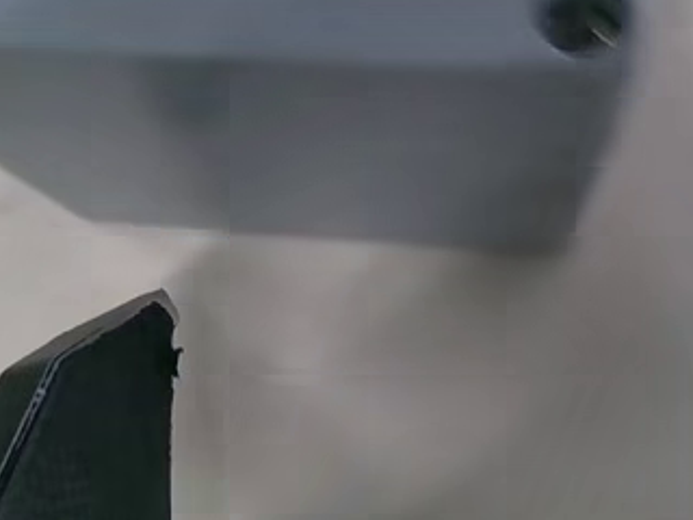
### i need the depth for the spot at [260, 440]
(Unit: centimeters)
11

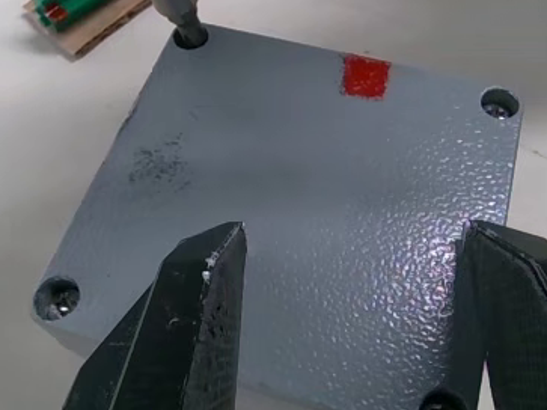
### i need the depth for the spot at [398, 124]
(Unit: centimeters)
12

